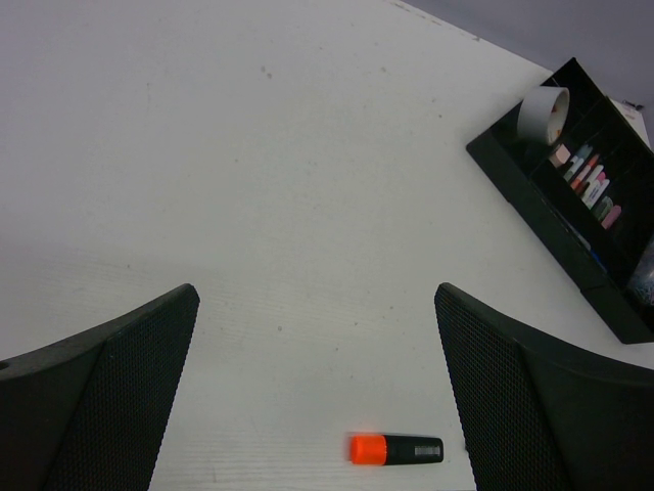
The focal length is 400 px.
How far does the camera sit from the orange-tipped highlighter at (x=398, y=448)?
Approximately 0.391 metres.
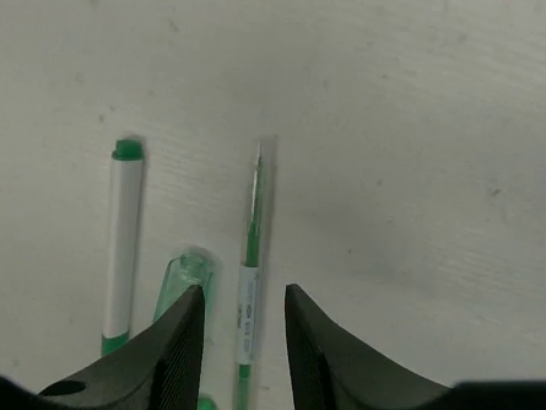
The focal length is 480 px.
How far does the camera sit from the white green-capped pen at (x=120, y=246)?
Approximately 0.211 metres.
